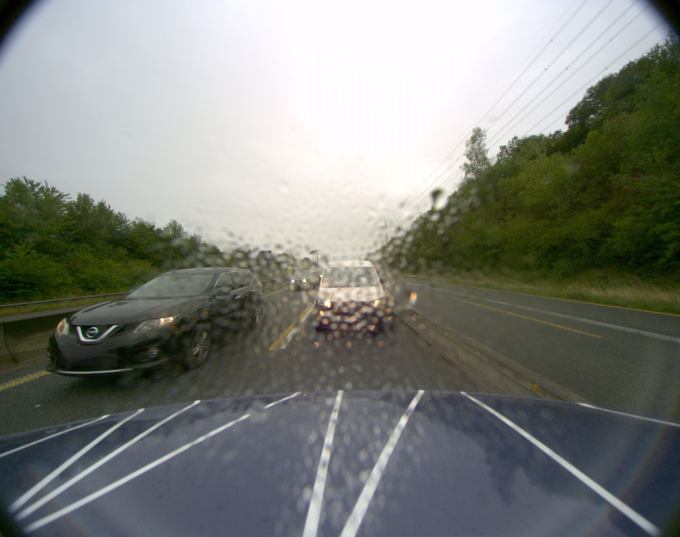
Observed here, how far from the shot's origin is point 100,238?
34.0 meters

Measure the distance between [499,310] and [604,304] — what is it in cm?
391

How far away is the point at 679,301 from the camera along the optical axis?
7.14m

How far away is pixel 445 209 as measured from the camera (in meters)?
43.3

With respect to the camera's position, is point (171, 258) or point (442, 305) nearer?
point (442, 305)

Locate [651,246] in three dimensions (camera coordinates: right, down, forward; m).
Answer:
(12.96, -1.01, 9.97)

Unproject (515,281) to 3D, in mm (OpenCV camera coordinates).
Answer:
(11917, 713, 16319)

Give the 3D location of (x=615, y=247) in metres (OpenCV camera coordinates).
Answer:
(11.78, -1.02, 10.25)

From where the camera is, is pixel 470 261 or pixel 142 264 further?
pixel 142 264

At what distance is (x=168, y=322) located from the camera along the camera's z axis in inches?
136

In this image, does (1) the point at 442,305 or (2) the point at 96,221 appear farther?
(2) the point at 96,221

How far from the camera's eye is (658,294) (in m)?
9.02

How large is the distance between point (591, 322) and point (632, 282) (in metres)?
7.33

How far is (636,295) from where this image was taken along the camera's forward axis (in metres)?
9.32

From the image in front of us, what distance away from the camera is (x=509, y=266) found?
1778 cm

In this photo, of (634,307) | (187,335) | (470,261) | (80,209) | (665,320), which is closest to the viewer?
(187,335)

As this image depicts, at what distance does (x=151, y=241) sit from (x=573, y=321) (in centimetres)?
5113

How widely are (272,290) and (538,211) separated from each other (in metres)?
22.0

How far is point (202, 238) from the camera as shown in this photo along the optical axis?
55.7 metres

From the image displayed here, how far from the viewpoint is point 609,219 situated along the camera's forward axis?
1295 centimetres

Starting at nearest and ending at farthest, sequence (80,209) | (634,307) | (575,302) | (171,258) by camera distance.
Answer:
(634,307)
(575,302)
(80,209)
(171,258)

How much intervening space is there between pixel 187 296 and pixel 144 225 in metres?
47.7

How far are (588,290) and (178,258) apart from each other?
56.9 m
